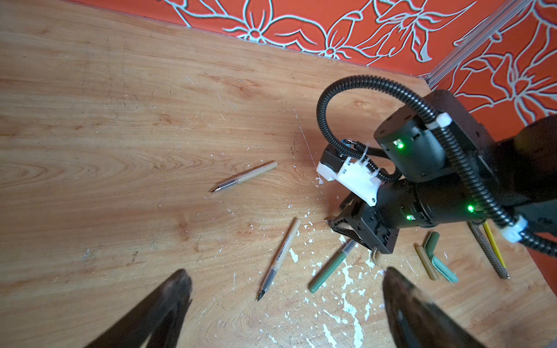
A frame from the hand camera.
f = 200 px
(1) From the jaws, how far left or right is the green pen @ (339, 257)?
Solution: Estimate: 9.5 centimetres to the right.
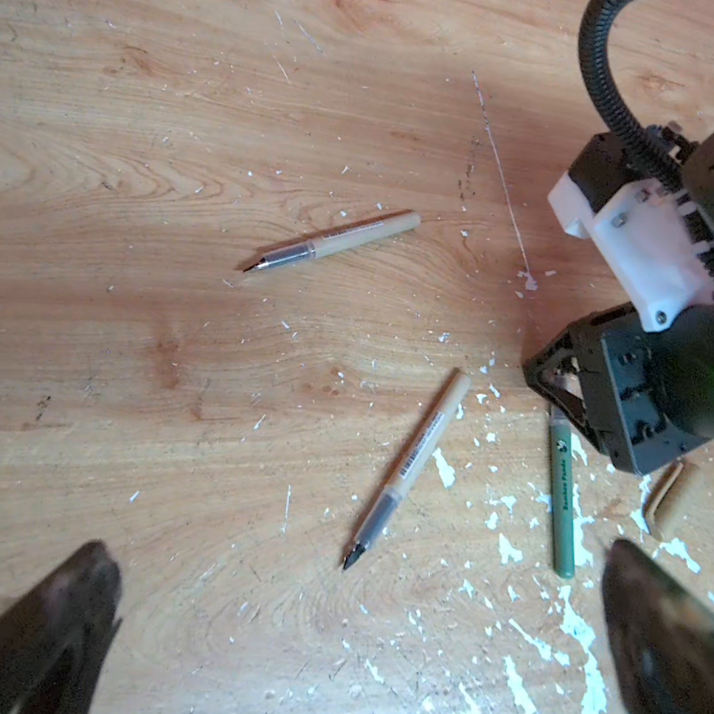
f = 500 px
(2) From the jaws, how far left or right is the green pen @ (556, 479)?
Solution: Estimate: 12.9 centimetres to the right.
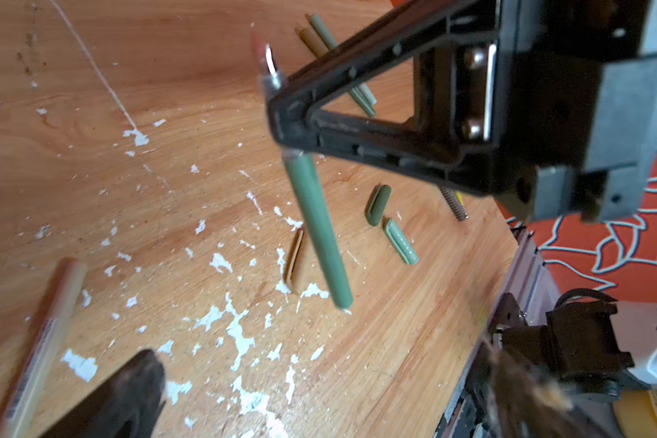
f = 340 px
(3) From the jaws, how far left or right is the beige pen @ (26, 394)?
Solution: Estimate: 14.5 centimetres to the left.
